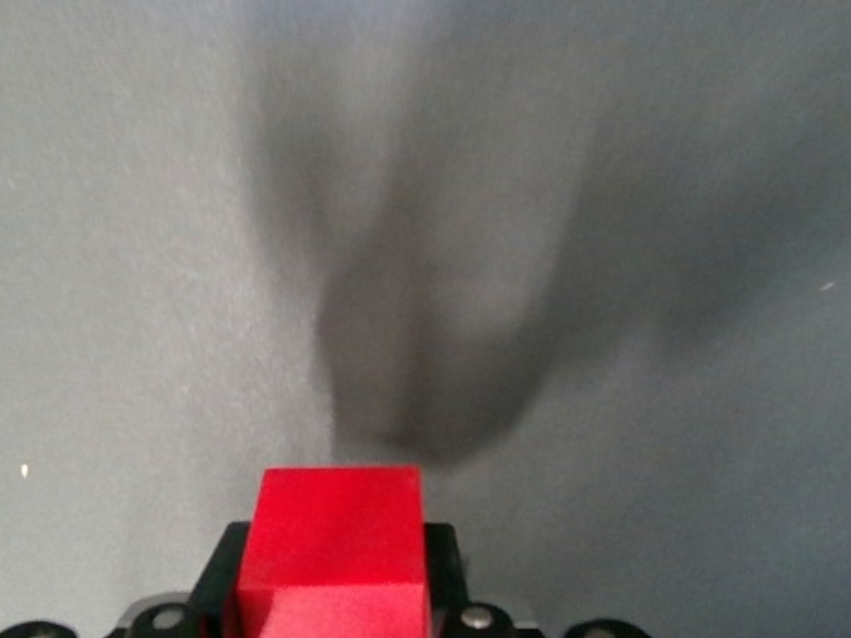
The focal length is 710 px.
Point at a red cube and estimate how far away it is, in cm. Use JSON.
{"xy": [332, 586], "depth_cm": 12.4}
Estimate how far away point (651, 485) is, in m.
0.184
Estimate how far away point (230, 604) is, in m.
0.128
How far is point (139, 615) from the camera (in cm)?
11.9
